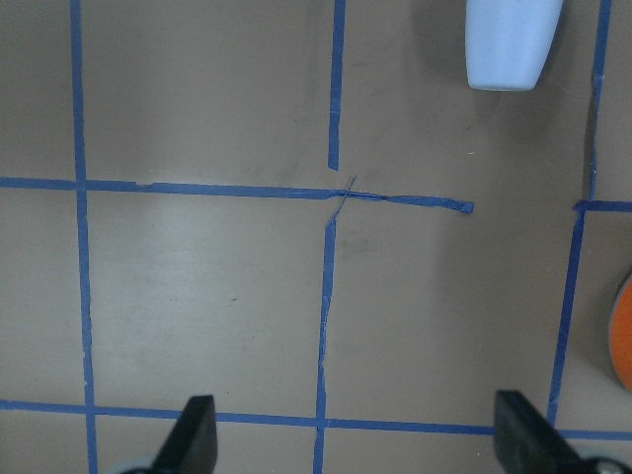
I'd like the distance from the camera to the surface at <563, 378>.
approximately 18.5 inches

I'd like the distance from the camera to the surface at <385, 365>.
approximately 18.6 inches

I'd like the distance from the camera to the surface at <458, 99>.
approximately 16.7 inches

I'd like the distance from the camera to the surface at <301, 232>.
approximately 17.7 inches

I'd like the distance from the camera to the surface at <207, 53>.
approximately 16.6 inches

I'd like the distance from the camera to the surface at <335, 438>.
approximately 19.2 inches

